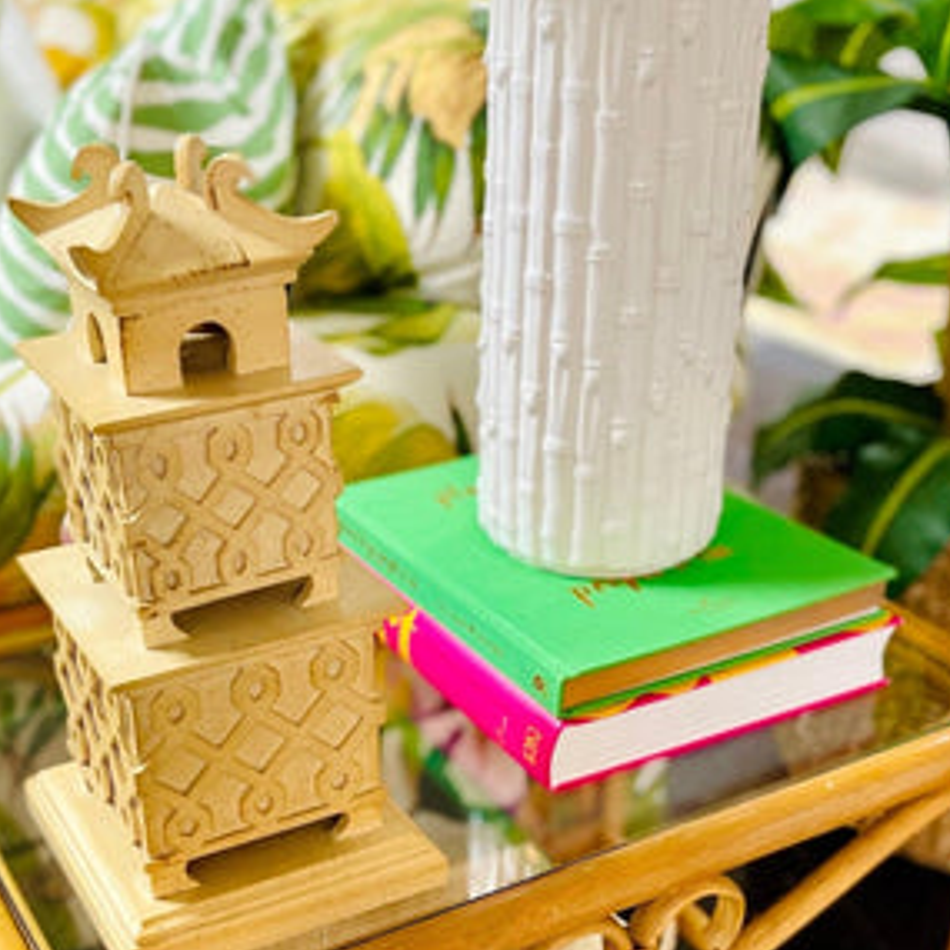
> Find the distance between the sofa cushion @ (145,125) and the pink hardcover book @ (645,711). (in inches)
25.6 in
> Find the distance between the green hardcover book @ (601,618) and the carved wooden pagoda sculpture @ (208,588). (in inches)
10.2 in
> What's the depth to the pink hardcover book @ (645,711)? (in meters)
1.206 m
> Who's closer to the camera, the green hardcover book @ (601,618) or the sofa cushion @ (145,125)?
the green hardcover book
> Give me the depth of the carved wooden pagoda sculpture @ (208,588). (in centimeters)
107.4 cm
